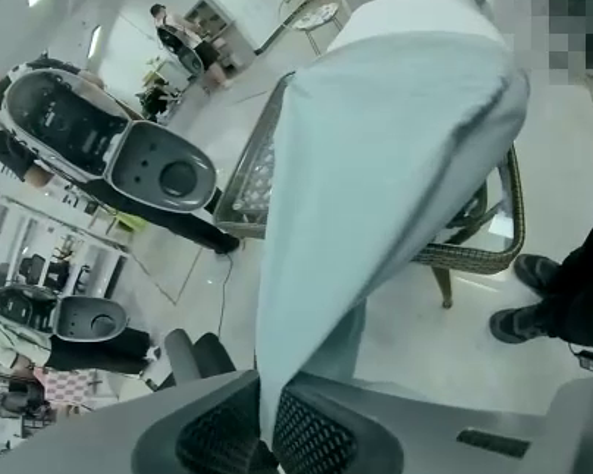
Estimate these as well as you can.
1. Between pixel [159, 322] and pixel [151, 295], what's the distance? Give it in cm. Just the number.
34.7
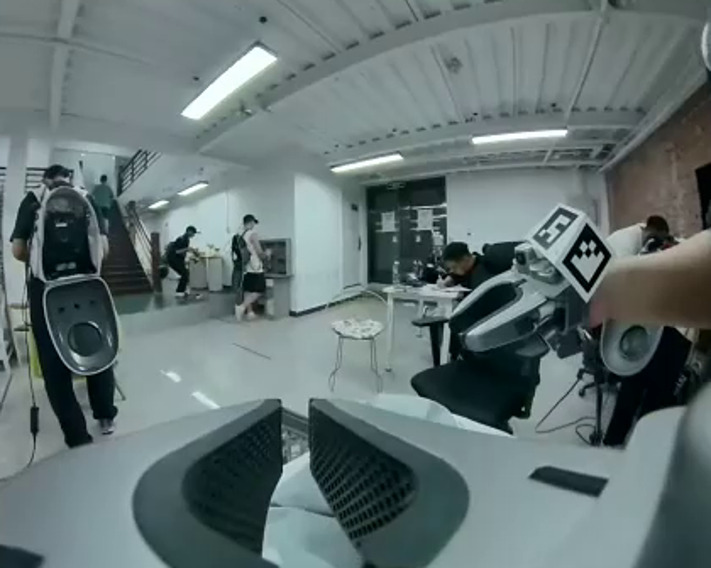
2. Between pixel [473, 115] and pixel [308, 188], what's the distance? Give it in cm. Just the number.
266.4
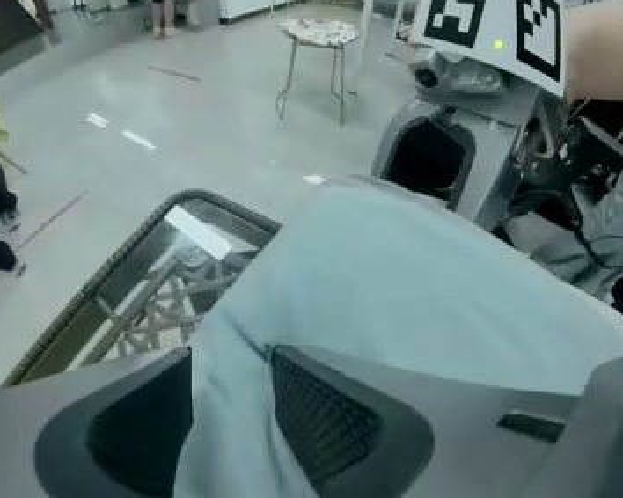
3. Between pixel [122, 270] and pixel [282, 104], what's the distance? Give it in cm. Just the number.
162.3
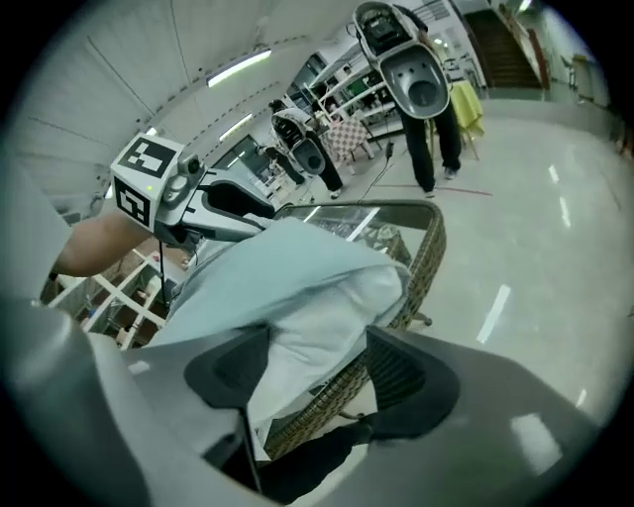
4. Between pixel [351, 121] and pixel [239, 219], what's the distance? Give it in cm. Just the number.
252.4
